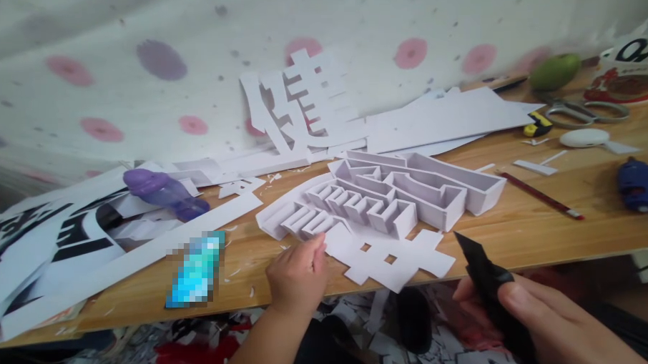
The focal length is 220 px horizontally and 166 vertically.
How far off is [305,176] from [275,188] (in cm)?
7.9

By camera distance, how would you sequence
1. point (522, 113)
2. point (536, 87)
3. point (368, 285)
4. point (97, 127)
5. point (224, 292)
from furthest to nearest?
point (97, 127) > point (536, 87) > point (522, 113) > point (224, 292) > point (368, 285)

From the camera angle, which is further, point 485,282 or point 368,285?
point 368,285

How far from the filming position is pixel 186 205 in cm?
49.7

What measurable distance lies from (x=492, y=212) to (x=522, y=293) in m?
0.214

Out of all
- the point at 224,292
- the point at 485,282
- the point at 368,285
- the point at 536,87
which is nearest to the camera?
the point at 485,282

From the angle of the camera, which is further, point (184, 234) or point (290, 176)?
point (290, 176)

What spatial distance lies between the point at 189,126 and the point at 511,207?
2.633ft

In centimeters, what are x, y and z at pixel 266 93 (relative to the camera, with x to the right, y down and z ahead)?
(-14.0, -28.2, 58.8)

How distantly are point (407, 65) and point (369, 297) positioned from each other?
3.417ft

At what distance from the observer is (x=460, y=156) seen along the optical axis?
414 mm

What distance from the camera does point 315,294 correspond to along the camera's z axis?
236 mm

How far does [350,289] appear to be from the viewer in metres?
0.265

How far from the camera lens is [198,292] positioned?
1.045ft

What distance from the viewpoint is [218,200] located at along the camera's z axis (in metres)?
0.603

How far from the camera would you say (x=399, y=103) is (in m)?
0.668

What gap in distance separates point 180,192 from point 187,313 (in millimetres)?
313

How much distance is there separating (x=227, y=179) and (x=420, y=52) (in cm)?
63.5

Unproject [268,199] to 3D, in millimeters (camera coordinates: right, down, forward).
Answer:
(-125, 55, 505)

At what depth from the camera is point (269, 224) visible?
0.354m

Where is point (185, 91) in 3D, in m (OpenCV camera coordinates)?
(-0.348, -0.299, 0.618)

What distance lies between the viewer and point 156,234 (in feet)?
1.539

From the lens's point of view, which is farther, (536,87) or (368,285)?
(536,87)
